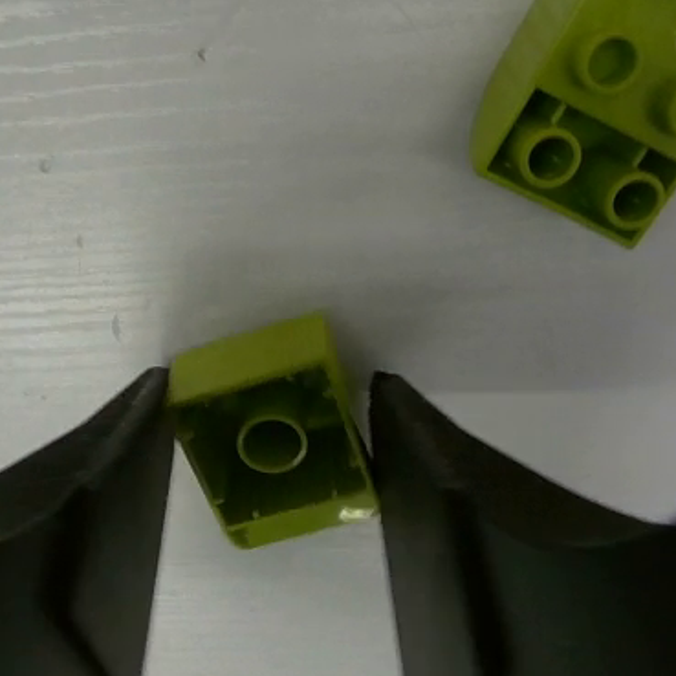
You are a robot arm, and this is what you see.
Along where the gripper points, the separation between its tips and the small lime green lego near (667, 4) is 16 millimetres.
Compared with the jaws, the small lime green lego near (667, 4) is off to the right.
